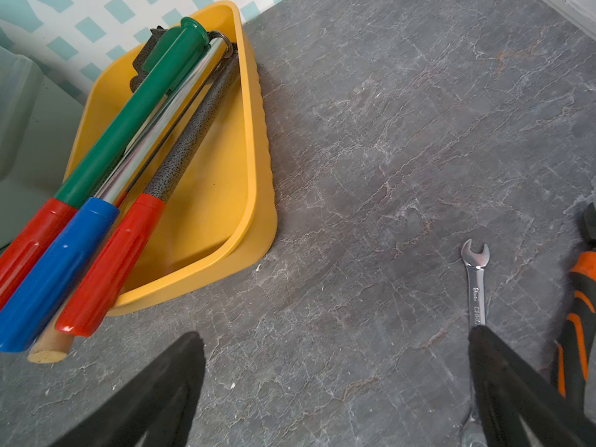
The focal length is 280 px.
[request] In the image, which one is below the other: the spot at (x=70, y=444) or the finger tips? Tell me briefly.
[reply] The spot at (x=70, y=444) appears below the finger tips in the image.
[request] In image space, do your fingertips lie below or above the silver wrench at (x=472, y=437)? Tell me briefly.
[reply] In the shot, the fingertips are above the silver wrench at (x=472, y=437).
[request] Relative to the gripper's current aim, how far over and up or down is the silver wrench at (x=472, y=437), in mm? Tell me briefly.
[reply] Approximately 89 mm right and 123 mm down.
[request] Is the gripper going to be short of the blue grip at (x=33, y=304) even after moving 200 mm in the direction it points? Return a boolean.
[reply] false
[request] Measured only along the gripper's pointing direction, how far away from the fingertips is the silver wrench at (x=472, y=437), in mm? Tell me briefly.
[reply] Still 34 mm.
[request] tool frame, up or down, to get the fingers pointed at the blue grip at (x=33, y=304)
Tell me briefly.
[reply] Go down.
